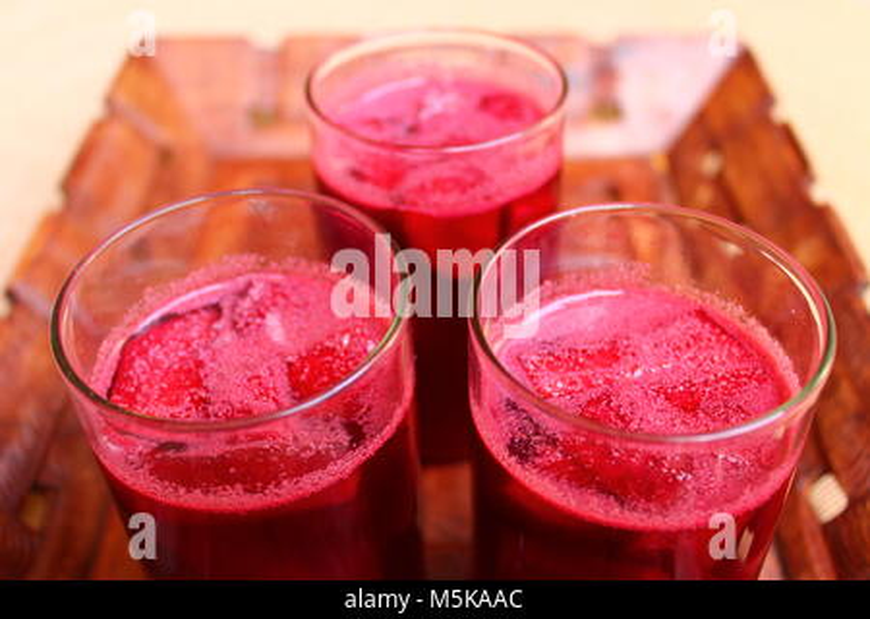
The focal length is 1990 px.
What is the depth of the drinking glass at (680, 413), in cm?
46.0
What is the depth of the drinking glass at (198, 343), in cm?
46.0
